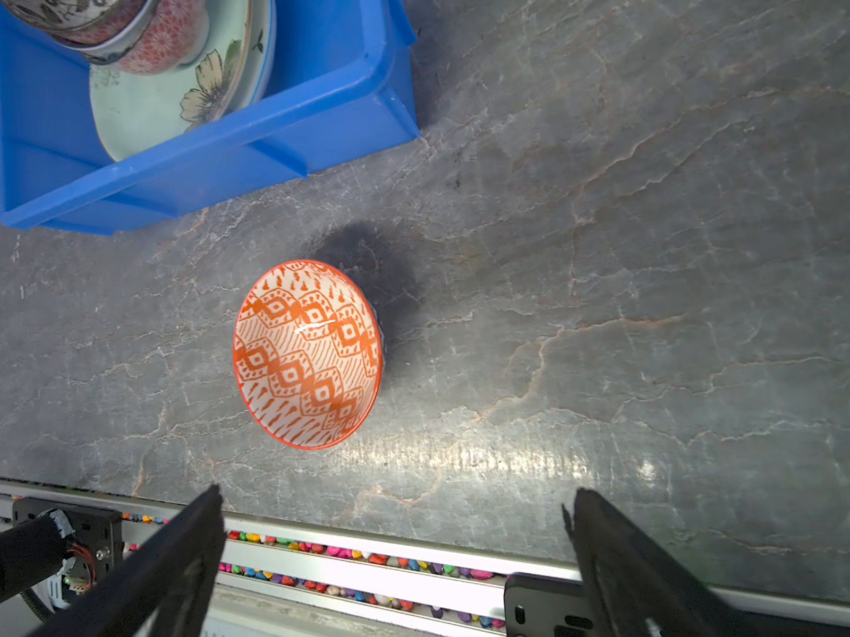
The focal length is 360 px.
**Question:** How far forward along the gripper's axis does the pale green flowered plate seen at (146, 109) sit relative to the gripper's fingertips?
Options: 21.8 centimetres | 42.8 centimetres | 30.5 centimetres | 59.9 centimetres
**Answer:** 30.5 centimetres

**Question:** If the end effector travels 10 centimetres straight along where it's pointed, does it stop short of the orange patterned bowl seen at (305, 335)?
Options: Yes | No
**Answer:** Yes

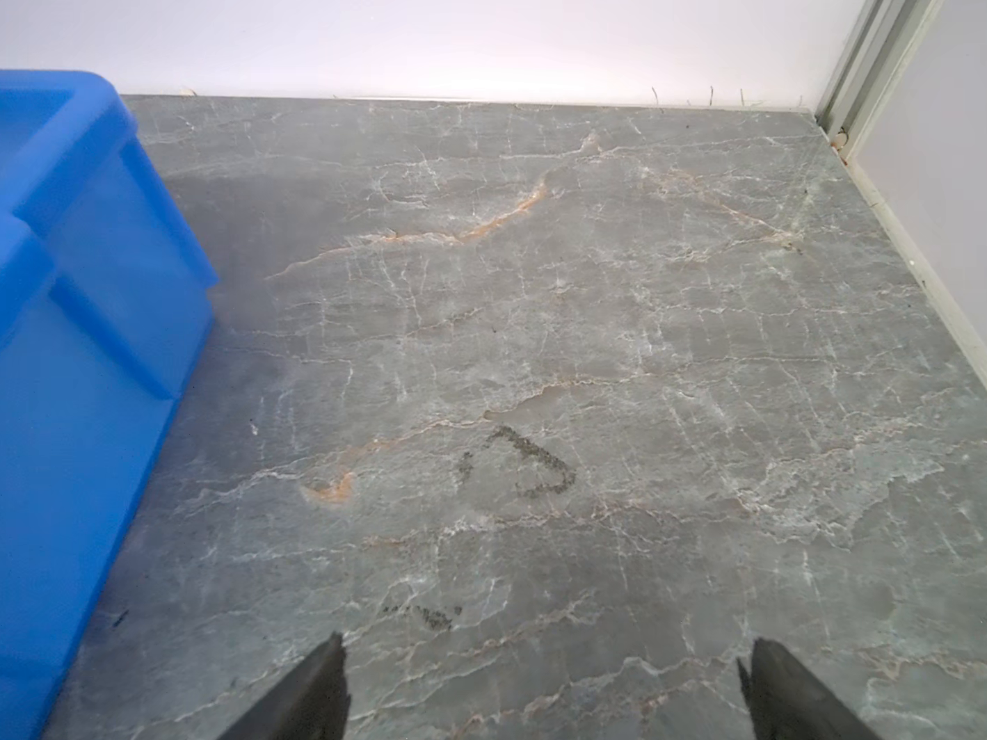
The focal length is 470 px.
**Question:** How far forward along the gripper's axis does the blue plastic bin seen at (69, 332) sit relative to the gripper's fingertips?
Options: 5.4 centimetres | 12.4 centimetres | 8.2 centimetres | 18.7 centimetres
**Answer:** 8.2 centimetres

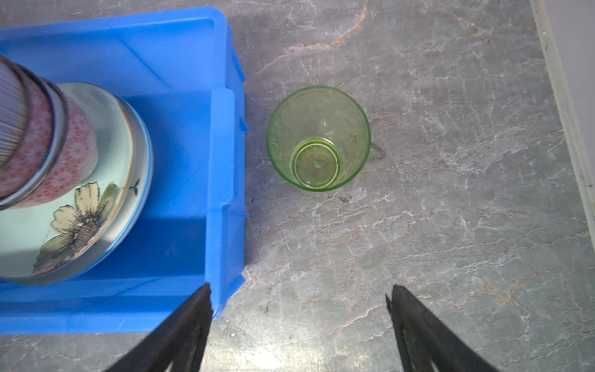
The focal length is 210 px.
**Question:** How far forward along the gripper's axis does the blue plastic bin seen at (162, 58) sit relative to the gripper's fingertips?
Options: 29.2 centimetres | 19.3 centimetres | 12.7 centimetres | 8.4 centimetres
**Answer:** 19.3 centimetres

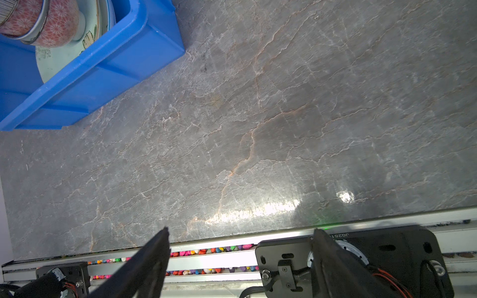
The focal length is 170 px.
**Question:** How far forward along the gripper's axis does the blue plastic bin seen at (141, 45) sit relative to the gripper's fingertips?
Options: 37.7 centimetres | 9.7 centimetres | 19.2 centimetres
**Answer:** 19.2 centimetres

